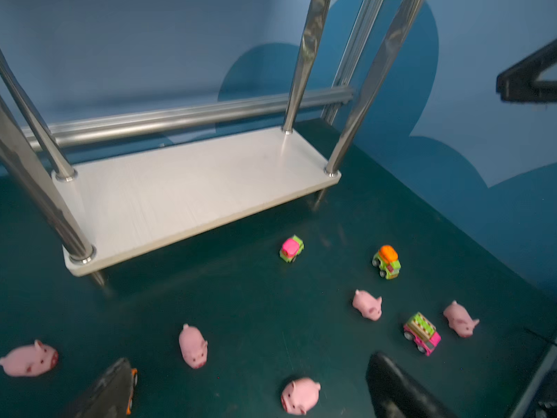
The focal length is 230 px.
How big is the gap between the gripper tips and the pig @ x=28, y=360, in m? 0.307 m
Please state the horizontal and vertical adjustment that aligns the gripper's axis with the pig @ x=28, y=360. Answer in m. left 0.243 m; down 0.148 m
